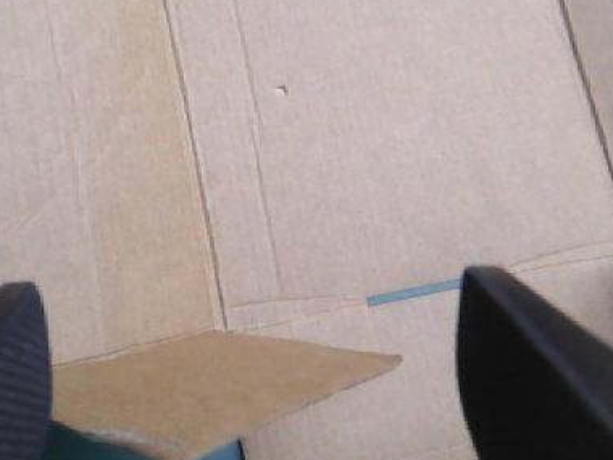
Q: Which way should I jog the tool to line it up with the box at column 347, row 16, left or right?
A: right
